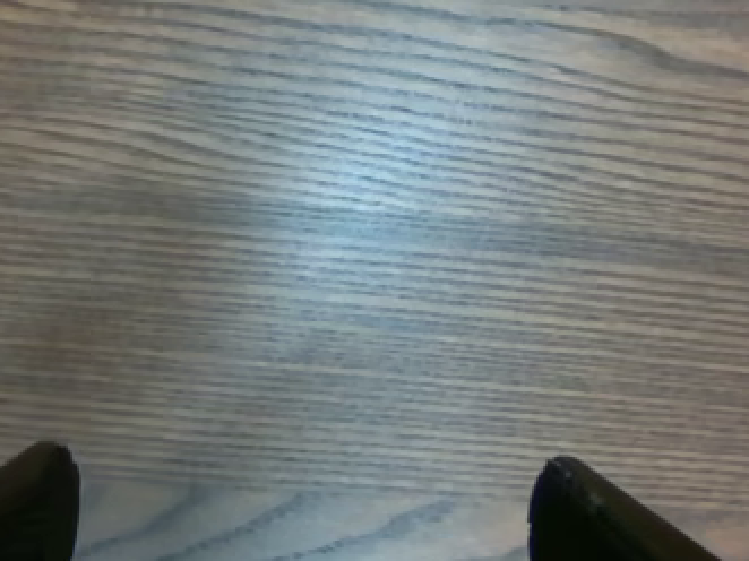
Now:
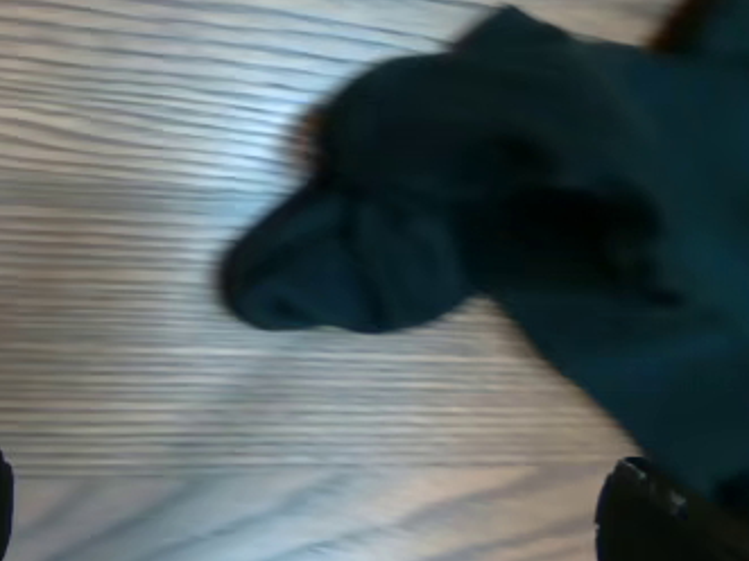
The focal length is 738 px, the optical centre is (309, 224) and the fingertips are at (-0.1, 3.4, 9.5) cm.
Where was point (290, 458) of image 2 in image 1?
[395, 481]
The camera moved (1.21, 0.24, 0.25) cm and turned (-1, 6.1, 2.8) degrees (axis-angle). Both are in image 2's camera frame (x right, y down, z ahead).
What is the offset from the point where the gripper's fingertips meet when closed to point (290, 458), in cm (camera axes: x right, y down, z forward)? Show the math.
Match in image 1: (395, 481)
Lens distortion: small
With the camera's turn undone = (395, 481) rotated by (1, -6.1, -2.8) degrees = (328, 462)
Shift in x = 328 - 290 = 38 px
Pixels from centre = 328 - 309 = 19 px
Depth = (focal length · move right - pixels from centre · move ahead) / shift = (738 · 1.21 - 19 · 0.25) / 38 = (892.98 - 4.75) / 38 = 888.23 / 38 = 23.4 cm
Right of the camera = (x - centre x) · depth / focal length = (290 - 309) · 23.4 / 738 = -0.6 cm
Down from the camera = (y - centre y) · depth / focal length = (458 - 224) · 23.4 / 738 = 7.4 cm
Offset = (right, down, depth) - fingertips = (-0.6, 7.4, 23.4) - (-0.1, 3.4, 9.5) = (-0.5, 4.0, 13.9) cm
If I closed now, would that point be between the fingertips? no
